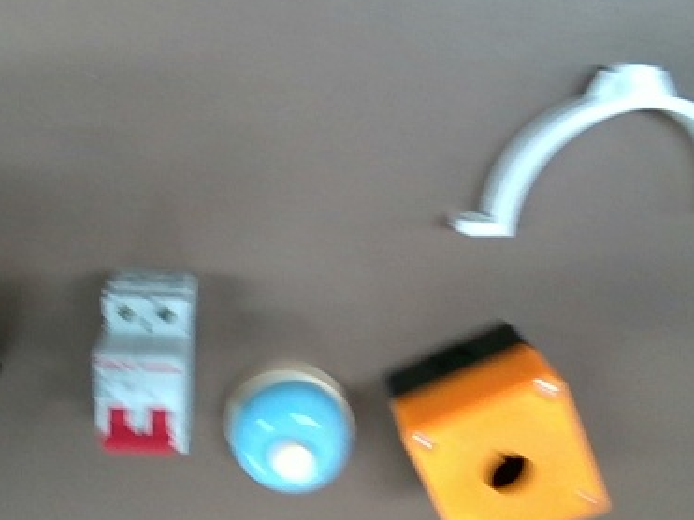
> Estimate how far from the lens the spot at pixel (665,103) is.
33.6 cm
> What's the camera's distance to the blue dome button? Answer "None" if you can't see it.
34.0 cm
